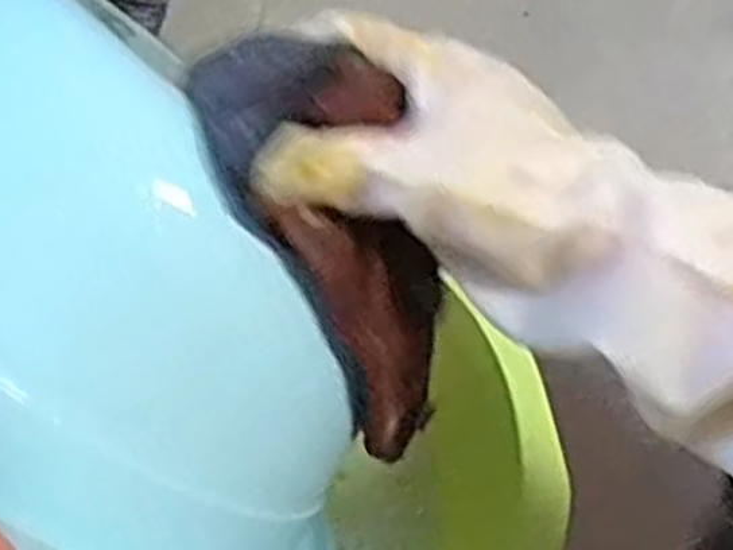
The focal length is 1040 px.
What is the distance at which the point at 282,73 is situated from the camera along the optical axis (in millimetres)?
357

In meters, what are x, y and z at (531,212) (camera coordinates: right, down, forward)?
(0.053, -0.020, 0.340)

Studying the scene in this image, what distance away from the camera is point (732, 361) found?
0.315 meters

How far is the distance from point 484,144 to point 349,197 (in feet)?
0.159

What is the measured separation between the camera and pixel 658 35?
31.97 inches

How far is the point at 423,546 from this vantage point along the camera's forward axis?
2.316 ft

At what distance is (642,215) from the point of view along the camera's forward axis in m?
0.335

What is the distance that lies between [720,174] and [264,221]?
51.4 cm

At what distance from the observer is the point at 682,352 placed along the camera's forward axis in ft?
1.056

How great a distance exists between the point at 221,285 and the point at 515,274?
0.149 meters

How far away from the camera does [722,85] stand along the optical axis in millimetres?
813

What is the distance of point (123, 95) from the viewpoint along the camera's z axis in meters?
0.446

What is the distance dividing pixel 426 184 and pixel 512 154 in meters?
0.031

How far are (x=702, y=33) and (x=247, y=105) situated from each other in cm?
58.8

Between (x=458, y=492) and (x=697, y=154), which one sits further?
(x=697, y=154)

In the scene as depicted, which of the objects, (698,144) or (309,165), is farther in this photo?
(698,144)

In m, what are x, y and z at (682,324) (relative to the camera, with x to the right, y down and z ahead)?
(0.096, 0.015, 0.320)

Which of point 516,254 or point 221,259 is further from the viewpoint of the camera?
point 221,259

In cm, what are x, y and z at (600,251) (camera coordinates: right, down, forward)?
(7.6, -0.8, 34.1)

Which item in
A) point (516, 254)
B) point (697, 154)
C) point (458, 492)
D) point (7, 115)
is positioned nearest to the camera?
point (516, 254)

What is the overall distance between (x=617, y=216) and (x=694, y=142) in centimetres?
48.2

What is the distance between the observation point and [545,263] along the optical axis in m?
0.351

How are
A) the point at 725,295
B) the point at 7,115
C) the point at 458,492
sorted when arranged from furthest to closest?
1. the point at 458,492
2. the point at 7,115
3. the point at 725,295
